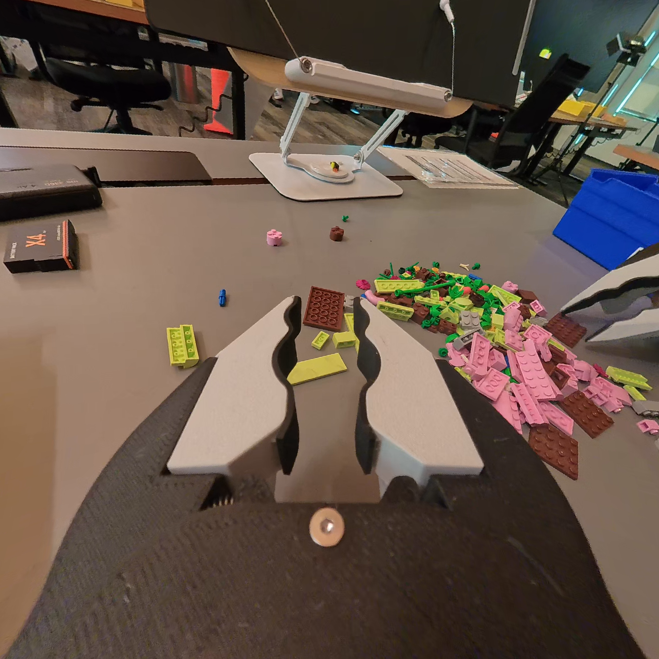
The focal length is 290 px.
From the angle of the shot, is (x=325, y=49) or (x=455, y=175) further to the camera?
(x=455, y=175)

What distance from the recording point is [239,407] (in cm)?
7.7

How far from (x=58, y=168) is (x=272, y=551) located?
0.414 meters

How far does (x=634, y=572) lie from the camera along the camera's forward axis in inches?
6.45

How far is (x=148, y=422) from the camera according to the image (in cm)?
7.3

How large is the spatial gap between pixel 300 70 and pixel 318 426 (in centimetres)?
34.1

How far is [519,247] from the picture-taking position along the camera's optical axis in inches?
17.31

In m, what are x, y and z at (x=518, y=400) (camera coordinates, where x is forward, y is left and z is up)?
(0.219, -0.143, -0.054)

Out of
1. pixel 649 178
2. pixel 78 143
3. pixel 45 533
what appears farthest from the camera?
pixel 649 178

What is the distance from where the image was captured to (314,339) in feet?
0.755

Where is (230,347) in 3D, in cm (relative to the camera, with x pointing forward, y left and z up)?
(9.9, 3.4, -0.6)

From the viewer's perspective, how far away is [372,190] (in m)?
0.471

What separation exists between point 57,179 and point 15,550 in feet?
1.015

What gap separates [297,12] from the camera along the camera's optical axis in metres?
0.283

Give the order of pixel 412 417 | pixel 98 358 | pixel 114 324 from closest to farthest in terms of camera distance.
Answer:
pixel 412 417 < pixel 98 358 < pixel 114 324

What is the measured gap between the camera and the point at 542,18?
4.452 m

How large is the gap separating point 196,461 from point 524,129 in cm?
267.7

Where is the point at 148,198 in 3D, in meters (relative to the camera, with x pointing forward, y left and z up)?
(0.332, 0.205, 0.148)

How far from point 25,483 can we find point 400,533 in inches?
7.27

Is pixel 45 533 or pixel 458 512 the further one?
pixel 45 533

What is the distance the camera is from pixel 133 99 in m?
1.554

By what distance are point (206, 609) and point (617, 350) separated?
16.39 inches

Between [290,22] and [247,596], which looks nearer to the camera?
[247,596]
